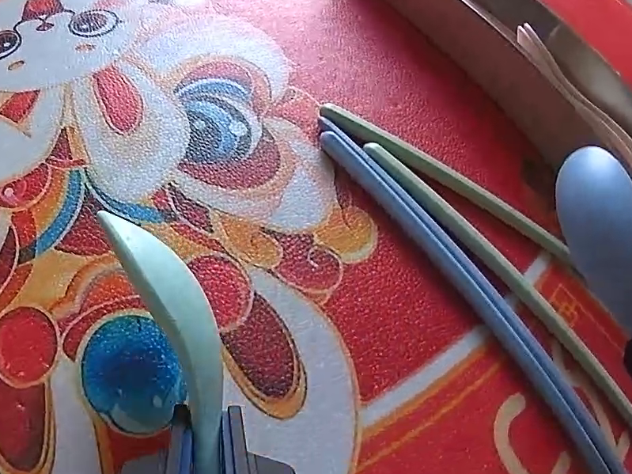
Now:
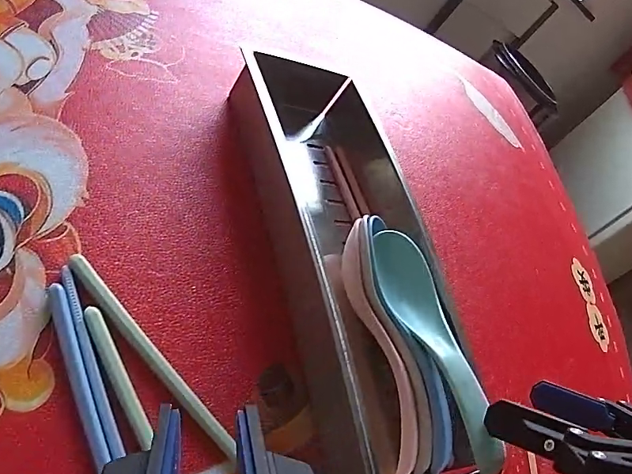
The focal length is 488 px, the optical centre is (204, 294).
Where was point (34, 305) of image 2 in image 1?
[311, 161]
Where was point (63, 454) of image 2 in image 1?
[420, 288]
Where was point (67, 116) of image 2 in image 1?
[222, 10]
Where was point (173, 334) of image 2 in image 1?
[441, 153]
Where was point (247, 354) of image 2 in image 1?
[502, 156]
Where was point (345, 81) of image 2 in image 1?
out of view
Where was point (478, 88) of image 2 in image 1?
out of view
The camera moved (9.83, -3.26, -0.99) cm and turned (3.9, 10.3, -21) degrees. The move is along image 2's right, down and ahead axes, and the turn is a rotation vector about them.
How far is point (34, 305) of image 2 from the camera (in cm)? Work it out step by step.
Match in image 1: (311, 161)
Lens distortion: too large to triangulate
Estimated depth ≈ 20.6 cm
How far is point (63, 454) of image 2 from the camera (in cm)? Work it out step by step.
Match in image 1: (420, 288)
Lens distortion: too large to triangulate
Estimated depth ≈ 18.4 cm
